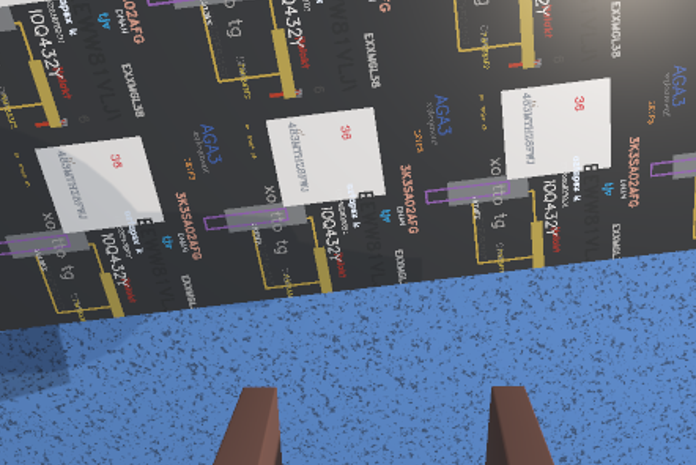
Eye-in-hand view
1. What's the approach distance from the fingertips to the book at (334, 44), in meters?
0.048 m
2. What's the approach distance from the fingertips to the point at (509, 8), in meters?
0.049 m
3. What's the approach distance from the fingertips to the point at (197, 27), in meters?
0.048 m
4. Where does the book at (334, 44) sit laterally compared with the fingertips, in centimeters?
Left by 1.0 cm
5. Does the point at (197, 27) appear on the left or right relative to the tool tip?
Left
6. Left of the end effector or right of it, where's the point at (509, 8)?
Right
